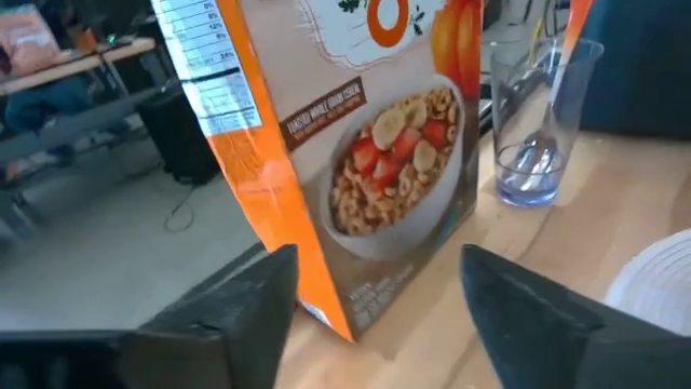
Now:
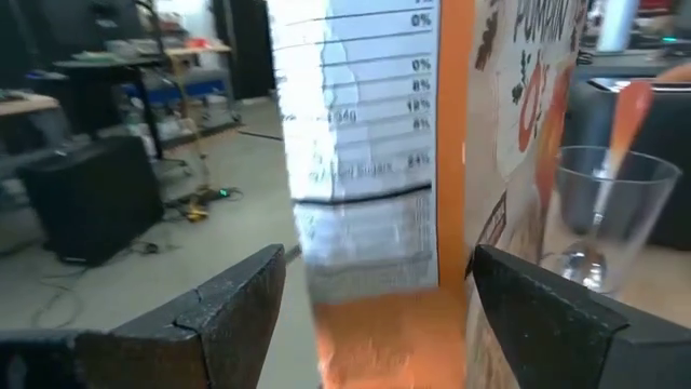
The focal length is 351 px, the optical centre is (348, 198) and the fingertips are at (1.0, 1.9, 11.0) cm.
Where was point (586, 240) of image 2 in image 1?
[542, 129]
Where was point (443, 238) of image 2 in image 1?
[256, 98]
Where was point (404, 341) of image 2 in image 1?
[258, 160]
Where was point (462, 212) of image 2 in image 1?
[261, 82]
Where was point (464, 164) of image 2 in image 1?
[254, 55]
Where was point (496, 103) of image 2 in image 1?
[309, 14]
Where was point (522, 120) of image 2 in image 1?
[373, 23]
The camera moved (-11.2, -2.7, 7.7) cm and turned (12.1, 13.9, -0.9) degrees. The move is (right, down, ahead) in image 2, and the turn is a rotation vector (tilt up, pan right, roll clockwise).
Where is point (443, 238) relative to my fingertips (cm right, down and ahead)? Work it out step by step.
In image 1: (256, 98)
Lens distortion: small
Without the rotation = (256, 98) rotated by (-12.1, -13.9, 0.9) degrees = (164, 167)
Shift in x = 164 - 443 = -279 px
Pixels from centre = 164 - 348 = -184 px
Depth = (focal length * move right - pixels from centre * move ahead) / shift = (351 * (-11.2) - (-184) * 7.7) / (-279) = (-3931.2 - (-1416.8)) / (-279) = -2514.4 / (-279) = 9.0 cm
Right of the camera = (x - centre x) * depth / focal length = (443 - 348) * 9.0 / 351 = 2.4 cm
Down from the camera = (y - centre y) * depth / focal length = (238 - 198) * 9.0 / 351 = 1.0 cm
Offset = (right, down, depth) - fingertips = (2.4, 1.0, 9.0) - (1.0, 1.9, 11.0) = (1.4, -0.9, -2.0) cm
Would closing now pinch that exact spot? maybe
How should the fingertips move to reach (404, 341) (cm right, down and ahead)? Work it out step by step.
In image 1: (258, 160)
Lens distortion: small
Without the rotation = (258, 160) rotated by (-12.1, -13.9, 0.9) degrees = (159, 232)
Shift in x = 159 - 404 = -245 px
Pixels from centre = 159 - 348 = -189 px
Depth = (focal length * move right - pixels from centre * move ahead) / shift = (351 * (-11.2) - (-189) * 7.7) / (-245) = (-3931.2 - (-1455.3)) / (-245) = -2475.9 / (-245) = 10.1 cm
Right of the camera = (x - centre x) * depth / focal length = (404 - 348) * 10.1 / 351 = 1.6 cm
Down from the camera = (y - centre y) * depth / focal length = (341 - 198) * 10.1 / 351 = 4.1 cm
Offset = (right, down, depth) - fingertips = (1.6, 4.1, 10.1) - (1.0, 1.9, 11.0) = (0.6, 2.2, -0.9) cm
Would closing now pinch that exact spot? no
